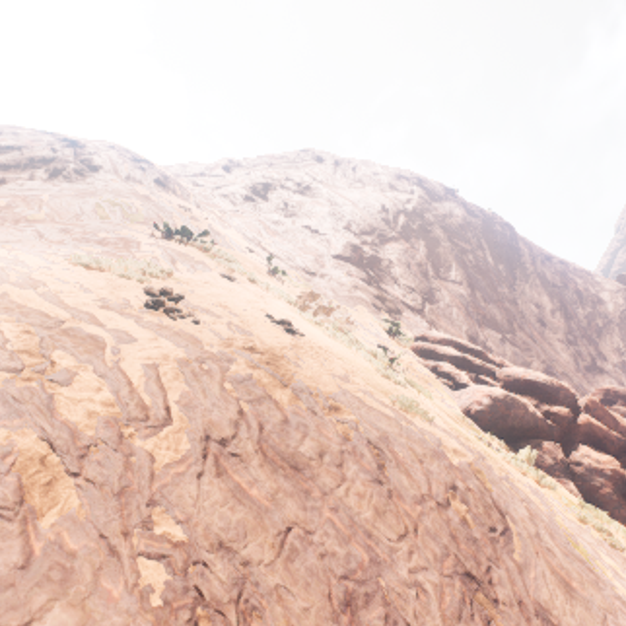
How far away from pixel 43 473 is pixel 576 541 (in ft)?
25.4

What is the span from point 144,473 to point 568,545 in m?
5.87

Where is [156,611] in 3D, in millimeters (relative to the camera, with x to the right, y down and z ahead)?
(-962, 1859, 3988)

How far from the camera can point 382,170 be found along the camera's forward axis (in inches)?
1564

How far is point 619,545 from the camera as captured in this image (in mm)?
10001

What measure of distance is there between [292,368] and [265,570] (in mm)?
3670

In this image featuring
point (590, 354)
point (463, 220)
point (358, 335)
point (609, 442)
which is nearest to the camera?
point (609, 442)

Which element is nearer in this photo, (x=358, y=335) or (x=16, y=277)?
(x=16, y=277)

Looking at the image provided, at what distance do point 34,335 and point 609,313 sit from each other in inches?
1947

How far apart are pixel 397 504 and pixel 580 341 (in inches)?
1587

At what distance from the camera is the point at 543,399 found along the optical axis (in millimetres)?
16820

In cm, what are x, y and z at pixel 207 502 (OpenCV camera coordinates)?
(-83, 152, 509)

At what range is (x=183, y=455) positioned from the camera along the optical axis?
5.38m

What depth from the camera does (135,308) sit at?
787 cm

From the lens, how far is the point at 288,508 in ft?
18.4

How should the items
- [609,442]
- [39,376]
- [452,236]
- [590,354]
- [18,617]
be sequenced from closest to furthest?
[18,617], [39,376], [609,442], [452,236], [590,354]

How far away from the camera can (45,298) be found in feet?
23.2

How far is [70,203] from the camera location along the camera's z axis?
16.0 metres

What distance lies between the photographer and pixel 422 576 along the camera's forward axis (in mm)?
5863

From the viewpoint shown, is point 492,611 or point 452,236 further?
point 452,236

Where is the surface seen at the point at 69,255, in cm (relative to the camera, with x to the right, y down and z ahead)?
(-406, -97, 1069)

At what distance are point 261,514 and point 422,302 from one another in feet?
76.1

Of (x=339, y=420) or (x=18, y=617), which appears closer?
(x=18, y=617)
